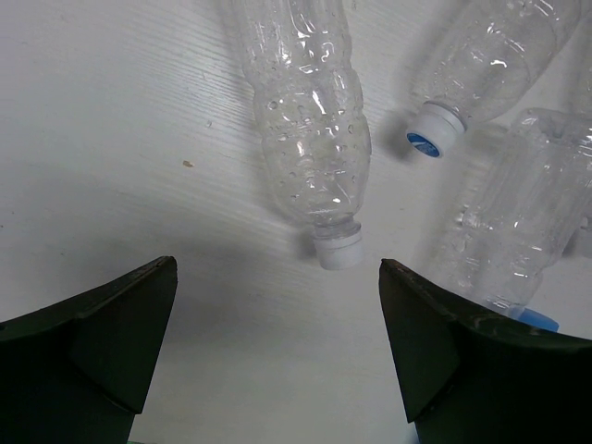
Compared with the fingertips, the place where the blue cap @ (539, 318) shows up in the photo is lower.
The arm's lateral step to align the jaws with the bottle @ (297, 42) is 9 millimeters right.
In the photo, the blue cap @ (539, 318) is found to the right of the gripper.
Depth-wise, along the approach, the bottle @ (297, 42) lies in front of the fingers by 107 millimeters.
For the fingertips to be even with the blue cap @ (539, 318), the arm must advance 39 millimeters.
